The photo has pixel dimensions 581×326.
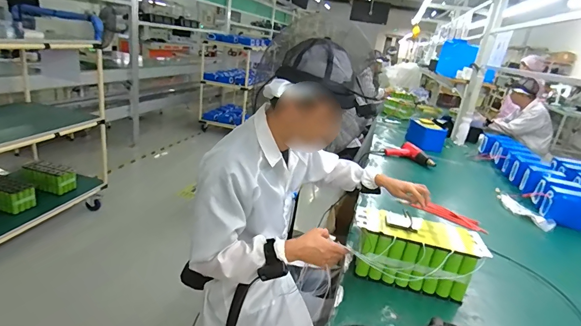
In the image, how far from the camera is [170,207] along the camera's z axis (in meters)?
2.215

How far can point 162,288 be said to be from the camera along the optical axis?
1819 mm

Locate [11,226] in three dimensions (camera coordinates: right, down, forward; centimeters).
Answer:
(-130.2, 29.6, 163.3)

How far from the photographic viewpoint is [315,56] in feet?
2.687

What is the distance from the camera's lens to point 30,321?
1.535m

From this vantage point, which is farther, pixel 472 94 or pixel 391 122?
pixel 391 122

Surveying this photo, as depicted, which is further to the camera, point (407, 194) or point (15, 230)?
point (15, 230)

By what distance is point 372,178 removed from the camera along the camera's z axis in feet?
3.852

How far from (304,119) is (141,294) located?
1443 mm

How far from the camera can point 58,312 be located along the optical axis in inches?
63.77

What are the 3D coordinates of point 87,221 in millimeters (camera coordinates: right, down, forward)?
(-1185, 342, 2043)

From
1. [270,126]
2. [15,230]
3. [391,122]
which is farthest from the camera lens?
[391,122]

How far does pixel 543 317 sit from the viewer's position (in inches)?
33.90

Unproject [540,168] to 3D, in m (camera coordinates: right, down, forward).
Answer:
(1.199, 0.027, 1.677)

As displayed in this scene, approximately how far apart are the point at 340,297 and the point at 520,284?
54.2cm

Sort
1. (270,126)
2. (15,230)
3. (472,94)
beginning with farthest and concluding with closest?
1. (472,94)
2. (15,230)
3. (270,126)

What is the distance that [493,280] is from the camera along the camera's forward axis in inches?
38.03

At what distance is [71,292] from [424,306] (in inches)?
65.73

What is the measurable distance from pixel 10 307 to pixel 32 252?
31.9cm

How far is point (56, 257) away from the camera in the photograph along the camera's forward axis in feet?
5.961

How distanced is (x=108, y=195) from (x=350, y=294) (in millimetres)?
1865

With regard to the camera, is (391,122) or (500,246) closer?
(500,246)

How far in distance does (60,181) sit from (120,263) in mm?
574
